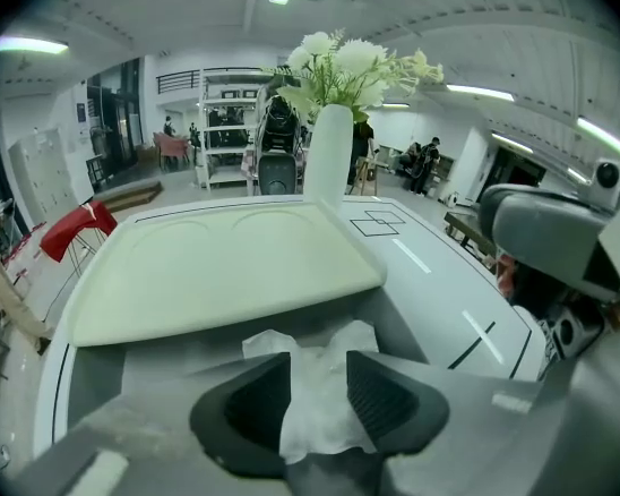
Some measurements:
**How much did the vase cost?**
Can't tell from the photo.

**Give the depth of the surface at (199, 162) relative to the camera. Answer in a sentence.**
The range from the camera to the surface at (199, 162) is 240.4 centimetres.

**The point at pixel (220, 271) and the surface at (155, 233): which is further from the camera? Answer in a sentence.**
Given the point at pixel (220, 271) and the surface at (155, 233), the farther one from the lens is the surface at (155, 233).

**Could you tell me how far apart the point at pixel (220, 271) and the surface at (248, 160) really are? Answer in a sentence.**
The actual distance between the point at pixel (220, 271) and the surface at (248, 160) is close to 182.0 centimetres.

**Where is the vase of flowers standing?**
The vase is standing on the white table, next to the pale, flat-topped object.

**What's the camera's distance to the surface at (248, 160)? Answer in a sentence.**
The surface at (248, 160) sits 158.9 centimetres from the camera.

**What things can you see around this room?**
Flowers, vase, table, shelves, chairs, people, ceiling lights, gripper.

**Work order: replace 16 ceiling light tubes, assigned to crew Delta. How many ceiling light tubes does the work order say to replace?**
The work order says to replace 16 ceiling light tubes.

